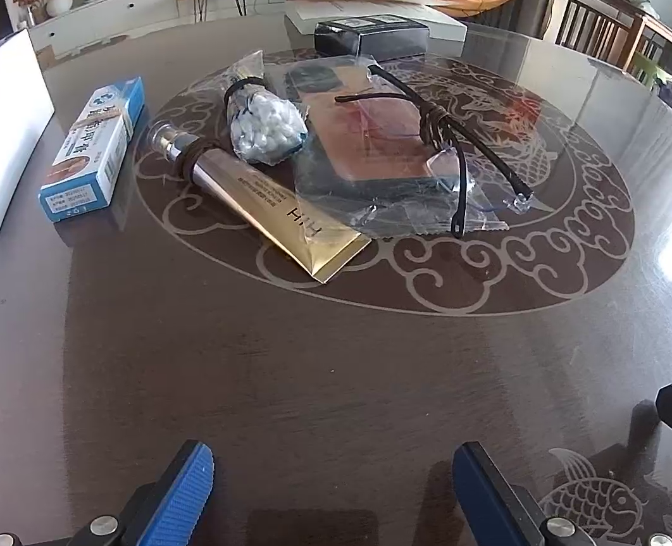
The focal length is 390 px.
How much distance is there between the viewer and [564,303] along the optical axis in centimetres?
16.6

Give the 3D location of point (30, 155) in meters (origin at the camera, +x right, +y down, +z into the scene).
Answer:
(-0.247, -0.112, 0.240)

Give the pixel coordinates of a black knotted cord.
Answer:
[439, 128]

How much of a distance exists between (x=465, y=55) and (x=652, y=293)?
1.101 feet

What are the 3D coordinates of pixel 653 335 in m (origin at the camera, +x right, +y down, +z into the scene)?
(0.173, 0.024, 0.159)

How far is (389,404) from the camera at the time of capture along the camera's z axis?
13.2 centimetres

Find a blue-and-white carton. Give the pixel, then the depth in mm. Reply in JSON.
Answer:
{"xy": [95, 150], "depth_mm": 193}

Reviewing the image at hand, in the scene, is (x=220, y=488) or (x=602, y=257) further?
(x=602, y=257)

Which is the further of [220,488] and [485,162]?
[485,162]

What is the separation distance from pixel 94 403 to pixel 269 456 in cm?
7.3

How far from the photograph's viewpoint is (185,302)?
0.15 m

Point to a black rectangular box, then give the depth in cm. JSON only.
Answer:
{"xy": [371, 37], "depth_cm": 31.0}

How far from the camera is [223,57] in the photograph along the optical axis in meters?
0.34

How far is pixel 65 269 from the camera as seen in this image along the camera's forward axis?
166 mm

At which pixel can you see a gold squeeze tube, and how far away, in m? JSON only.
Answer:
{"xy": [275, 205], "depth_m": 0.176}

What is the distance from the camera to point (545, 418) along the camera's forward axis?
0.13m

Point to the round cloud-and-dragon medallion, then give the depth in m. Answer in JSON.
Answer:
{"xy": [465, 260], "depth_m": 0.177}

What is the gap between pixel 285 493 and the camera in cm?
11.0

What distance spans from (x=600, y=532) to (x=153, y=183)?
0.28 metres

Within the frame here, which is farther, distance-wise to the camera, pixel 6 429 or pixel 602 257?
pixel 602 257

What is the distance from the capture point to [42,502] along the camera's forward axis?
96 millimetres

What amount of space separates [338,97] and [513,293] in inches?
6.45
